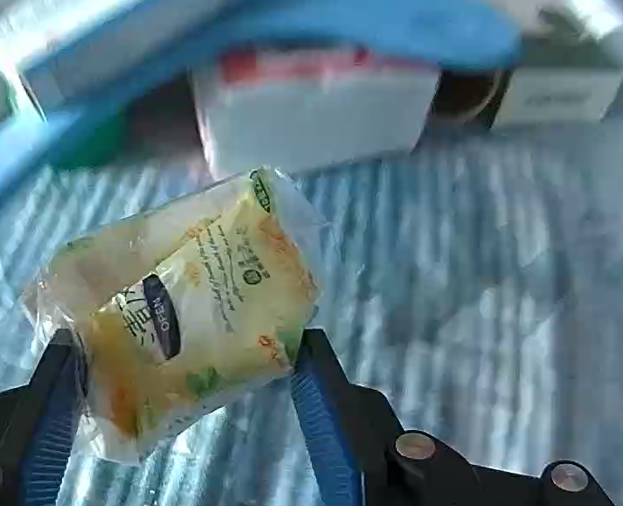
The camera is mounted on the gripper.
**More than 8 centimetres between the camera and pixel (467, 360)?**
Yes.

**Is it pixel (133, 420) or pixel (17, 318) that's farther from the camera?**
Pixel (17, 318).

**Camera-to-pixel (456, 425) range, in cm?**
15.5 centimetres.

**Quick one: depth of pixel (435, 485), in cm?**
7.4 centimetres.

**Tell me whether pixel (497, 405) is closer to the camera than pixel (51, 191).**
Yes.

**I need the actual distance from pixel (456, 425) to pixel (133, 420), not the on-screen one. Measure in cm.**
9.8 centimetres.

